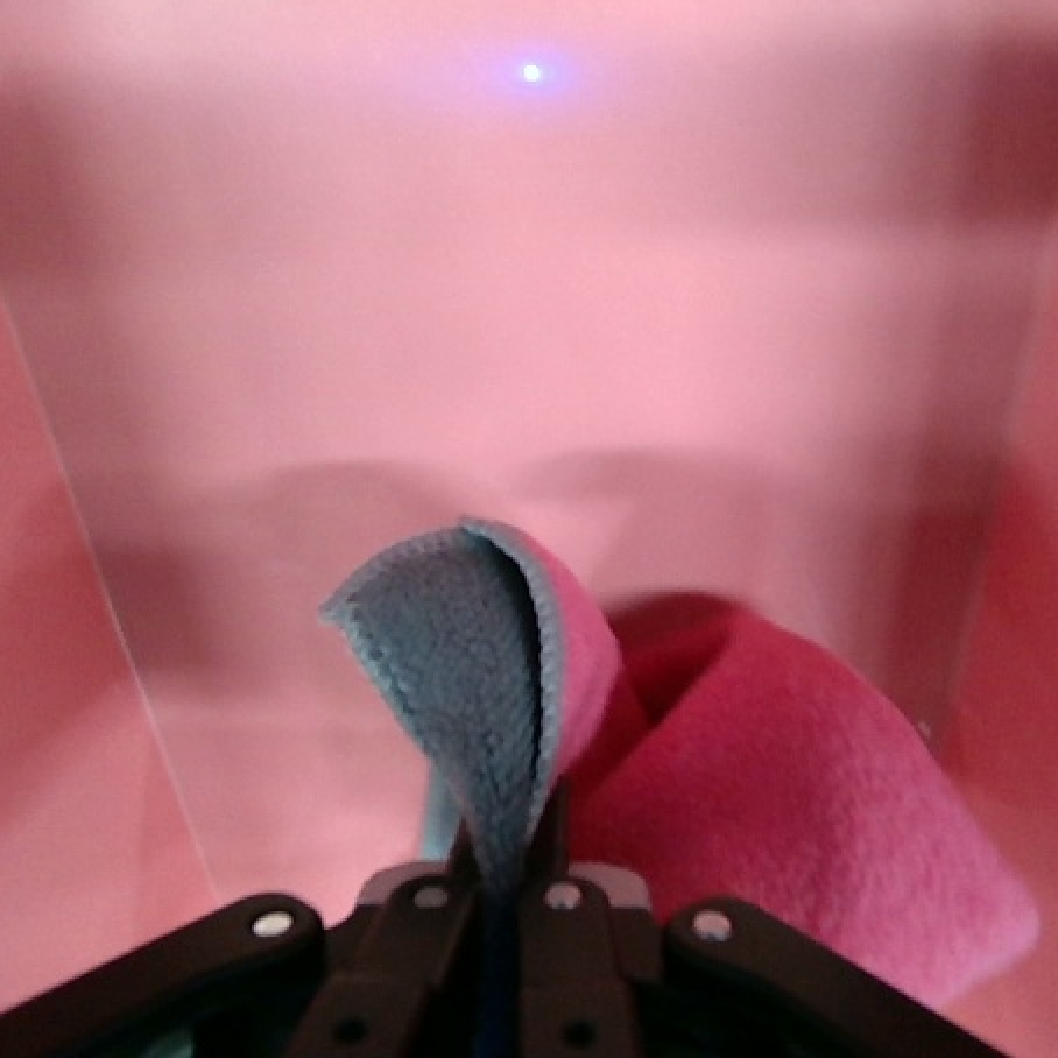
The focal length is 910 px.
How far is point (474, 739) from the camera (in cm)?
13.5
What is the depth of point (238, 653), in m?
0.23
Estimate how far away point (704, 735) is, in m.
0.16
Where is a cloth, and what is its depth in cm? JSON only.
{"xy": [735, 765], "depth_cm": 16.0}
